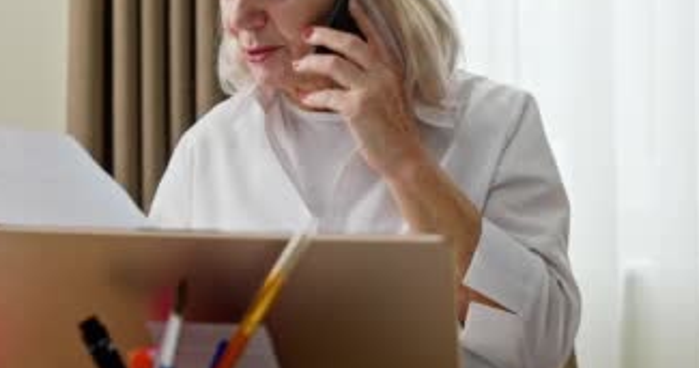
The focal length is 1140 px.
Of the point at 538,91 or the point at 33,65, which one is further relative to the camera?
the point at 33,65

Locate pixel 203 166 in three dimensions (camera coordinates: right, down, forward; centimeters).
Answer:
(-20, -2, 152)

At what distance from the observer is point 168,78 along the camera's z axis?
88.4 inches

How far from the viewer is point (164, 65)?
7.34 feet

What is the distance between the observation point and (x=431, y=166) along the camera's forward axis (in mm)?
1251

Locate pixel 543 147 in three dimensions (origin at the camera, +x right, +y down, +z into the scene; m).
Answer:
(0.23, -0.04, 1.40)

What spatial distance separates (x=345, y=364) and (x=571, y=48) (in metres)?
1.36

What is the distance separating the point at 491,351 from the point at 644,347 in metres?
0.84

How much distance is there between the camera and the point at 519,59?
1.98 meters

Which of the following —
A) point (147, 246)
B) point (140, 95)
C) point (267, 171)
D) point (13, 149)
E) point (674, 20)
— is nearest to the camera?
point (147, 246)

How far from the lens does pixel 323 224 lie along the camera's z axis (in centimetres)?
140

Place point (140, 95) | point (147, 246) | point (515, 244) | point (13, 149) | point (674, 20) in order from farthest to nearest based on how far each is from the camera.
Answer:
point (140, 95) → point (674, 20) → point (515, 244) → point (13, 149) → point (147, 246)

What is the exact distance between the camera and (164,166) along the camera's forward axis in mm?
2220

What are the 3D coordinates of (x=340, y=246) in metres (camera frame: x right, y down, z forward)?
(-0.01, 0.03, 0.63)

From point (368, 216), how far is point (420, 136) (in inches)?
4.6

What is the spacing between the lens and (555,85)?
1.97m

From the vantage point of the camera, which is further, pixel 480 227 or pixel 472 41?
pixel 472 41

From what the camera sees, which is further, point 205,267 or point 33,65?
point 33,65

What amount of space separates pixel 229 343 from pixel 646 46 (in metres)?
1.40

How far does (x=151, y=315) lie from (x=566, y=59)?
1.39 m

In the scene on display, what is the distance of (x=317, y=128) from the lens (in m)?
1.47

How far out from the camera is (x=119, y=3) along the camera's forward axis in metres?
2.22

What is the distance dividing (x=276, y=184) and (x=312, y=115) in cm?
11
